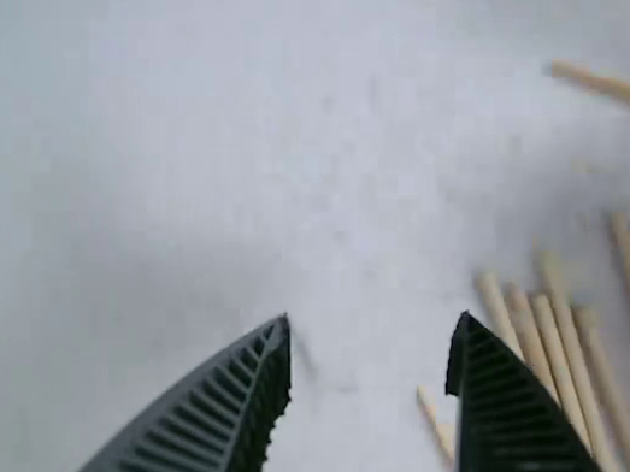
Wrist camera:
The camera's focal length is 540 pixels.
Prompt: what's the gap in depth from the point at 496,355 to the point at 59,344
Answer in cm.
Response: Approx. 14.5 centimeters.

Prompt: what's the gap in depth from the point at 476,210 to the point at 43,296
Answer in cm.
Response: Approx. 3.5 centimeters.

Prompt: From this vantage point, how far off is the point at 240,158? Answer in cm.
Response: Approx. 25.4 centimeters.

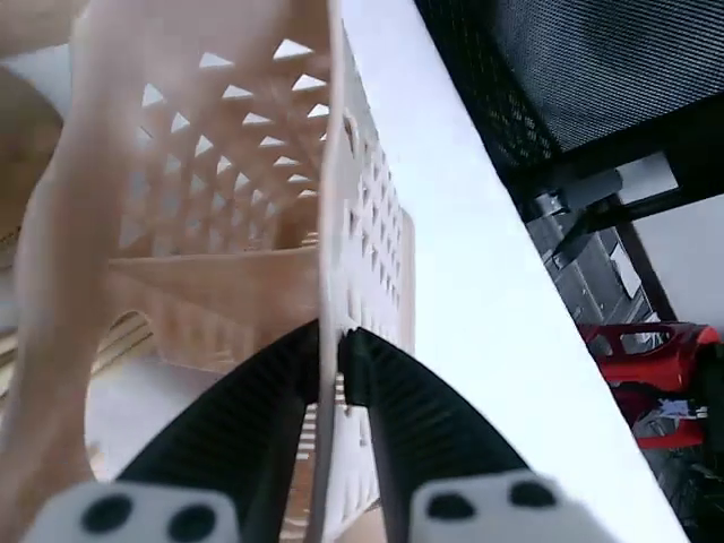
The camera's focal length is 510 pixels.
Prompt: what's the gap in depth from the point at 610,479 to the point at 696,189
Answer in cm.
Response: Approx. 122.5 centimeters.

Prompt: From this vantage point, how far off is the point at 649,251? Answer in cm.
Response: Approx. 210.5 centimeters.

